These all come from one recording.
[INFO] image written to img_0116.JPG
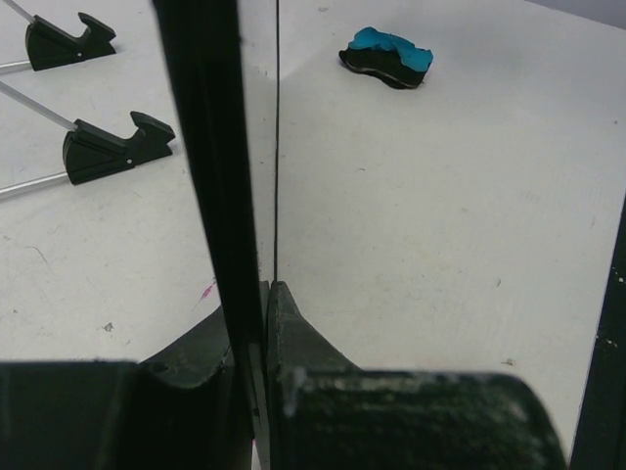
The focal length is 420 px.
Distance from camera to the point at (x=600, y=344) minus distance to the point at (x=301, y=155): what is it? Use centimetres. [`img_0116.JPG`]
-5.9

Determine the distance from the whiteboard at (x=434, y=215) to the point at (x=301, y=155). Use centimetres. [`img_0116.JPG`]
10.3

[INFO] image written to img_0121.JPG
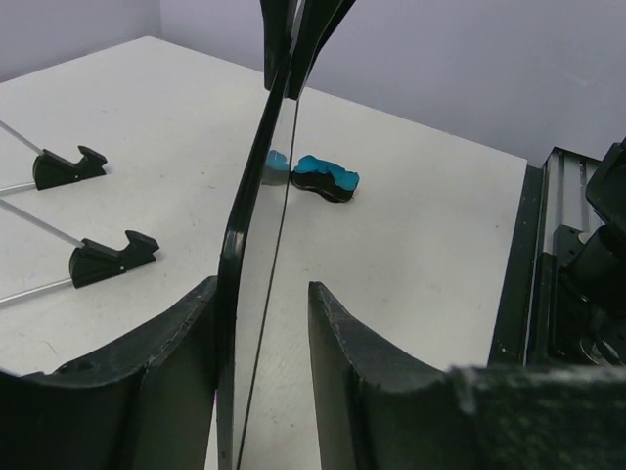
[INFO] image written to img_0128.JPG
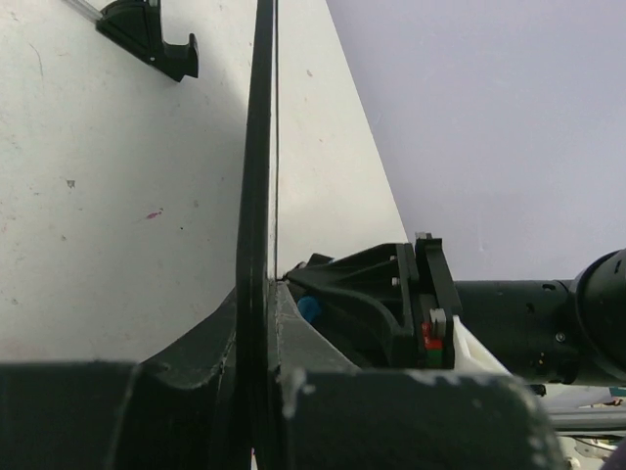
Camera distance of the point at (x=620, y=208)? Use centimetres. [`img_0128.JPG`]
63.6

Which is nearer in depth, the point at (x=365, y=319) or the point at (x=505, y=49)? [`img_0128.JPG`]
point at (x=365, y=319)

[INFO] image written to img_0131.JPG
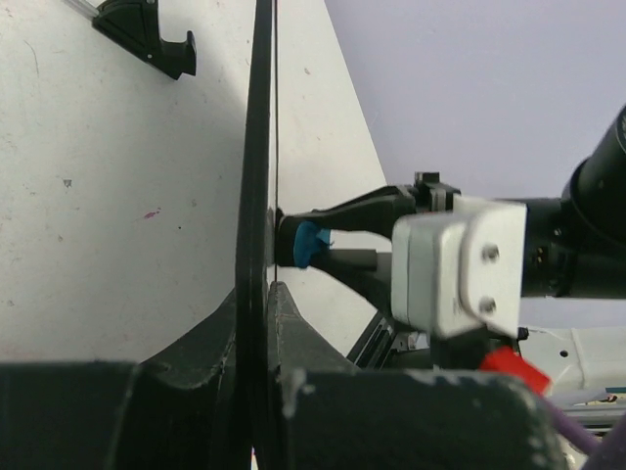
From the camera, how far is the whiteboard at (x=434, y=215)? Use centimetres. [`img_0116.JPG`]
29.1

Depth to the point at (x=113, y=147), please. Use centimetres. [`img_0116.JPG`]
26.7

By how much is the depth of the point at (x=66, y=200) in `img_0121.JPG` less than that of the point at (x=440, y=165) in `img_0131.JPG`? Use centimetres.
31.0

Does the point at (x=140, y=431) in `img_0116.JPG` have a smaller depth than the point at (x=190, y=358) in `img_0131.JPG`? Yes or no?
Yes.

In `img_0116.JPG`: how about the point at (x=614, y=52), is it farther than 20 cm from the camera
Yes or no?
Yes.

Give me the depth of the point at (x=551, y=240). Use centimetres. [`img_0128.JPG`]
68.3

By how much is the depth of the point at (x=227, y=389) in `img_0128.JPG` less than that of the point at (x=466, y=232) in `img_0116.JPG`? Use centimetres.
21.8

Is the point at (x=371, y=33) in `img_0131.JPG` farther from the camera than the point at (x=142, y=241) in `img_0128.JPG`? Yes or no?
Yes.

